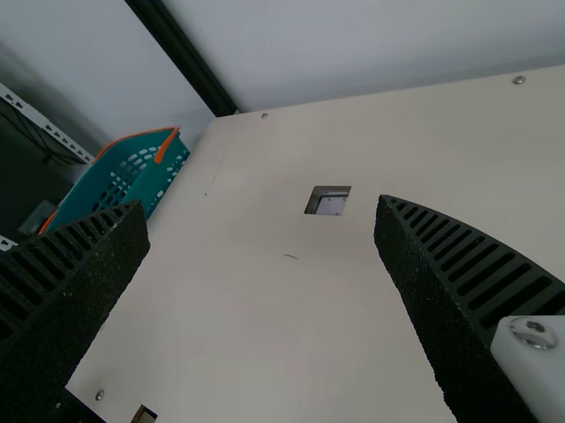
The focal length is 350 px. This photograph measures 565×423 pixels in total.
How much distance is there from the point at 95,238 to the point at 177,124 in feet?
3.235

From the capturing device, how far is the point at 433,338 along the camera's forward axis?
83mm

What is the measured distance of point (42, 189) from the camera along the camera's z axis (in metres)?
1.137

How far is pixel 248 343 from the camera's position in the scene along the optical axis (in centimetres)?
43.1

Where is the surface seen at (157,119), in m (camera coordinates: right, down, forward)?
(-0.372, -0.272, 1.023)

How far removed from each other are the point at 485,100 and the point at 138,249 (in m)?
0.504

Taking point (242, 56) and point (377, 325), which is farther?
point (242, 56)

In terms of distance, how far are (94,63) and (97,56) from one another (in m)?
0.039

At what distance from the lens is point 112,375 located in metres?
0.505

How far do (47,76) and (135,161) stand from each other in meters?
0.461

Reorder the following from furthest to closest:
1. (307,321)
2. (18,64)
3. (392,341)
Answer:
(18,64)
(307,321)
(392,341)

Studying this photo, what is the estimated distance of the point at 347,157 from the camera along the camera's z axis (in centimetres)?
53.1

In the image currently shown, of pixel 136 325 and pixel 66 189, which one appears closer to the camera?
pixel 136 325

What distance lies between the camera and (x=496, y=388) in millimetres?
60

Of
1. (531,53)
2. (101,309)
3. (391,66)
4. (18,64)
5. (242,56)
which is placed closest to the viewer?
(101,309)

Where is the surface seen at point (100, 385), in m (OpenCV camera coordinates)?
(-0.270, 0.258, 0.506)

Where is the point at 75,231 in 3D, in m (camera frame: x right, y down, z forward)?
(-0.056, 0.005, 0.092)

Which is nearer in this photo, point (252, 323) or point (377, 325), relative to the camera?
point (377, 325)

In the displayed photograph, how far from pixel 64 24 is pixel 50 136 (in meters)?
0.452

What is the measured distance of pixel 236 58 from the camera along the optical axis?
2.311 ft

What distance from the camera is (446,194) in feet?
1.358

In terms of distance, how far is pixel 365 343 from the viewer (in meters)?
0.362

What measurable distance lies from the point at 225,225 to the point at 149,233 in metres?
0.196
